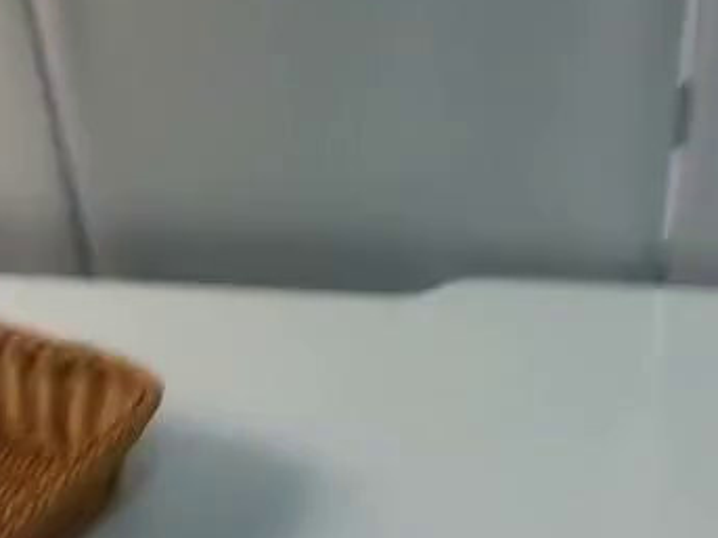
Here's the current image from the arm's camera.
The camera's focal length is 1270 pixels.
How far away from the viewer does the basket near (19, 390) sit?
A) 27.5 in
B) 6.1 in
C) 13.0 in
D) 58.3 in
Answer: A) 27.5 in
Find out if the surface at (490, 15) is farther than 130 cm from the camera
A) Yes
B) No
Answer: B) No
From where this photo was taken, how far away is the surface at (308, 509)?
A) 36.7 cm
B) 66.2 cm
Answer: B) 66.2 cm
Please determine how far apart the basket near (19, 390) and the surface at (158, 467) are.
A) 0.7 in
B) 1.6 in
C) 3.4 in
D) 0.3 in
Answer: C) 3.4 in
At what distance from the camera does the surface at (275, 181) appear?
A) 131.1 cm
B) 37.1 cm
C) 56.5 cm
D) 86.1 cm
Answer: D) 86.1 cm
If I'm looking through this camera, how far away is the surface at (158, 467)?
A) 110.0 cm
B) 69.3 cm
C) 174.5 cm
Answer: B) 69.3 cm
